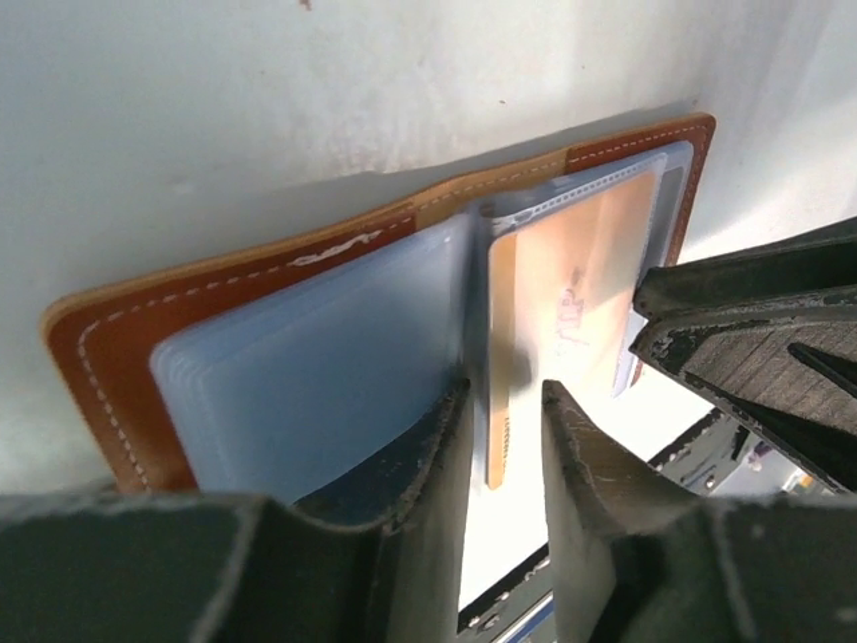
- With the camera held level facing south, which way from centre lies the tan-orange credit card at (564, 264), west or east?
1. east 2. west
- 2.
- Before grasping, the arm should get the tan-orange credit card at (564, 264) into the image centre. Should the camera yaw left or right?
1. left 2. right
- 2.
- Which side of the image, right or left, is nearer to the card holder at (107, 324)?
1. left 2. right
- 1.
